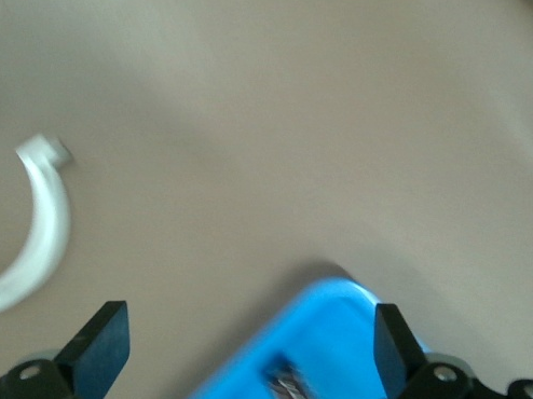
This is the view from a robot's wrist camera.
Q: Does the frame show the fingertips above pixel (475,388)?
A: yes
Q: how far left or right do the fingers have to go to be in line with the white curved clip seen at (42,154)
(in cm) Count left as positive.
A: +19.4
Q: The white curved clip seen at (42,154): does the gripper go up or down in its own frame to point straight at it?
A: up
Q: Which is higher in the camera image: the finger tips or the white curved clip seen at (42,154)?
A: the white curved clip seen at (42,154)
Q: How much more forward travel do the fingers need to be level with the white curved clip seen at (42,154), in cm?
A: 20.2
